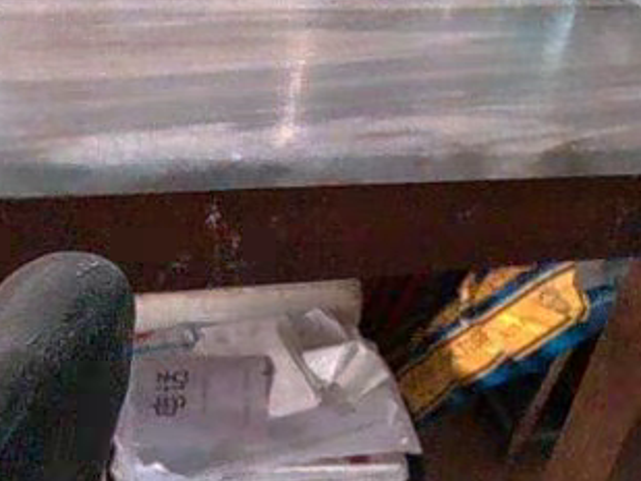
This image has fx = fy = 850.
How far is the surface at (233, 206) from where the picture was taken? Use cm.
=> 38.8 cm
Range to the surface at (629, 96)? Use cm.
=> 46.4 cm
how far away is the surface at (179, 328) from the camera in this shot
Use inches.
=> 36.4 in
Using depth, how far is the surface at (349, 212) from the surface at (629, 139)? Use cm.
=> 14.3 cm
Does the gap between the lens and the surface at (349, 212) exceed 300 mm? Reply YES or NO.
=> YES
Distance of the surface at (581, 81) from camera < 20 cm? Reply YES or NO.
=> NO
